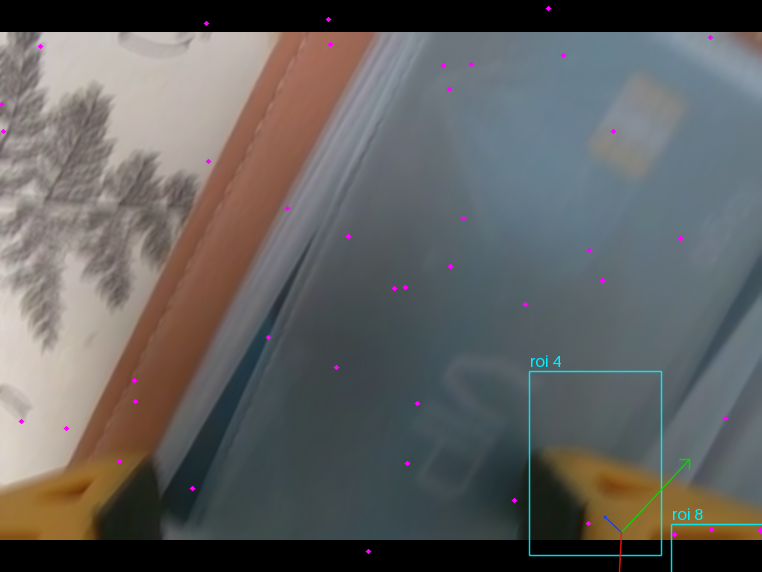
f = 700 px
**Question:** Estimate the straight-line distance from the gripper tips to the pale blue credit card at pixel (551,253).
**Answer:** 4 centimetres

